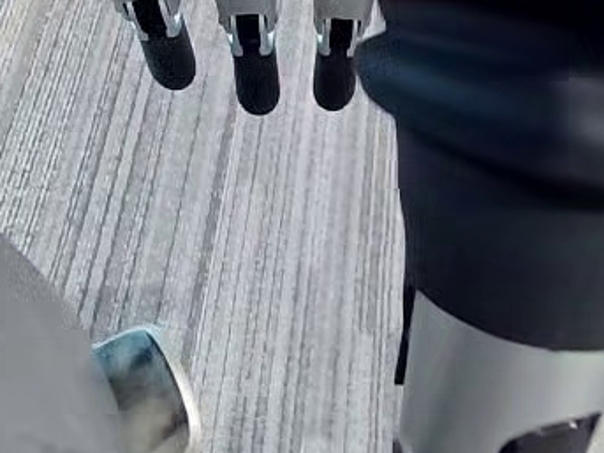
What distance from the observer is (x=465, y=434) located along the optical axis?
0.236 ft

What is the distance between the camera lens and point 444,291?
0.199 ft

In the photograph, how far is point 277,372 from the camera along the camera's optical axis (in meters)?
0.549

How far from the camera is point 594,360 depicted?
61 millimetres

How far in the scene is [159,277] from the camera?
0.546 meters

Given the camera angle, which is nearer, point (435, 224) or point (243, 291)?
point (435, 224)

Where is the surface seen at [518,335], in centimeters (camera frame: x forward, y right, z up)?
(5.8, 2.4, -1.2)

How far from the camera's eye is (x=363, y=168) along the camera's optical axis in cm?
62.5

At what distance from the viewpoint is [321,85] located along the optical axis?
21.6 centimetres

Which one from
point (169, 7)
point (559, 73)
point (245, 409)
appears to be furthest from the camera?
point (245, 409)

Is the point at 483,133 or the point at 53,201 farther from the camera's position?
the point at 53,201

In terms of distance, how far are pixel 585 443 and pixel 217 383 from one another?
1.586 ft

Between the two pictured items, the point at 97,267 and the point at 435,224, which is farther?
the point at 97,267

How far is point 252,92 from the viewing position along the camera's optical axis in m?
0.246

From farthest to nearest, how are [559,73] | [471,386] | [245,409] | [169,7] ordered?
[245,409], [169,7], [471,386], [559,73]

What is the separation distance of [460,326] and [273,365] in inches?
19.91

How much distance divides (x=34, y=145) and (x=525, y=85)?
0.580m

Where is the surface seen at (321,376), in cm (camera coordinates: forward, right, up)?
(55.7, 2.2, -15.0)

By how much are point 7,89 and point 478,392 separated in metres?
0.601

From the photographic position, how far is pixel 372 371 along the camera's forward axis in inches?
22.50

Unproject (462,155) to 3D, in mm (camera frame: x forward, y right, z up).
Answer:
(50, 16, 7)

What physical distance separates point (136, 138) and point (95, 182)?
6.1 cm

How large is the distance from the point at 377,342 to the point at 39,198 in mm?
367
